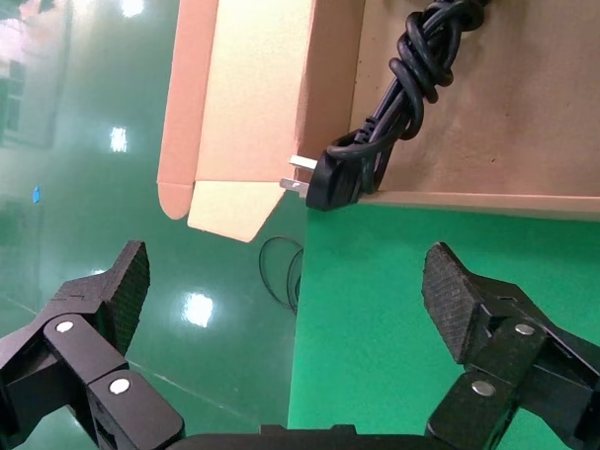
Q: How far off is pixel [247, 203] from whoever took this picture?
A: It's roughly 0.348m from the lens.
Q: How far off is the box floor @ [531, 119] from whoever took this picture?
A: It's roughly 0.256m from the lens.
Q: How far off is pixel [562, 81] from whoever took this picture?
A: It's roughly 0.248m from the lens.
Q: How far off is pixel [444, 45] from whoever took this picture?
A: It's roughly 0.247m from the lens.
Q: How far off is pixel [261, 17] from whoever took this picture?
A: It's roughly 0.353m from the lens.
Q: How far off is pixel [324, 59] from whoever took this picture?
A: It's roughly 0.293m from the lens.
Q: I'd like to know the distance between pixel [562, 81] and the box floor @ [531, 119].
A: My estimate is 0.023m.
Q: Give me the depth of pixel [12, 417].
A: It's about 0.091m away.
